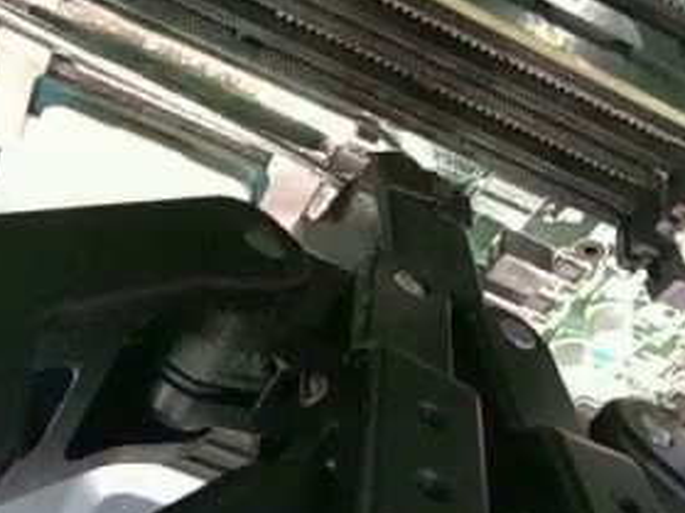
**Question:** does the point at (244, 359) sit further than 180 mm away from the lens
**Answer:** no

**Question:** does the point at (126, 381) sit further than 200 mm away from the lens
**Answer:** no

**Question:** does the point at (89, 236) sit further than 240 mm away from the lens
**Answer:** no

